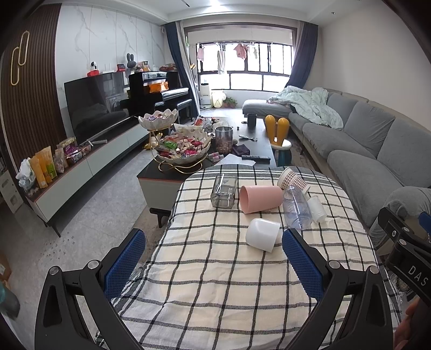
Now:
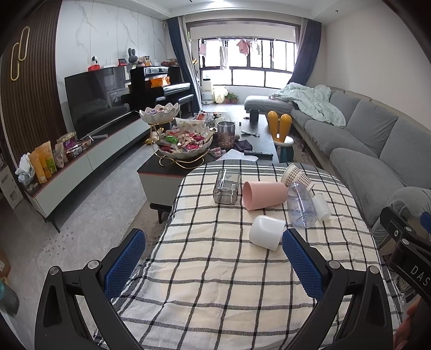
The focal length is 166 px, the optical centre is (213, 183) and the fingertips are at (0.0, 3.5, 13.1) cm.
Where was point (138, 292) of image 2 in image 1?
[139, 293]
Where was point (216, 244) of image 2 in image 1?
[214, 246]
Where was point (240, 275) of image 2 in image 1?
[237, 276]
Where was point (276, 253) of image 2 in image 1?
[272, 254]
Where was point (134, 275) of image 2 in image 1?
[135, 276]
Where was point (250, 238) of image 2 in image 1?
[247, 240]
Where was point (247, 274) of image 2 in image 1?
[244, 275]
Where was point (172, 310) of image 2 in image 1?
[172, 310]
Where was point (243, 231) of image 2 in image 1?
[240, 234]
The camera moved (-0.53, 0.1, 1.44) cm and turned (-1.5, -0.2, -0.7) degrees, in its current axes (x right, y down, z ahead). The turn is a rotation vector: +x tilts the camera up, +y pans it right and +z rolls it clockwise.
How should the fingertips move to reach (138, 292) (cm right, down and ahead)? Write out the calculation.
In image 1: (139, 293)
Lens distortion: too large to triangulate
Estimated depth: about 23.5 cm
Right of the camera: about -14.0 cm
Down from the camera: about 20.3 cm
Offset = (right, down, depth) - fingertips = (-14.0, 20.3, 23.5) - (0.0, 3.5, 13.1) = (-14.0, 16.8, 10.4) cm
Between the fingers? no
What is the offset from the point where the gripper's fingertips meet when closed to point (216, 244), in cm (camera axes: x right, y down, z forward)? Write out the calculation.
In image 1: (214, 246)
Lens distortion: small
With the camera's turn undone = (214, 246) rotated by (1.5, 0.2, 0.7) degrees = (214, 241)
Disparity in y = 241 - 244 = -3 px, too small to triangulate
Estimated depth: about 34.3 cm
Right of the camera: about 0.6 cm
Down from the camera: about 13.4 cm
Offset = (right, down, depth) - fingertips = (0.6, 13.4, 34.3) - (0.0, 3.5, 13.1) = (0.6, 9.9, 21.2) cm
Between the fingers? no
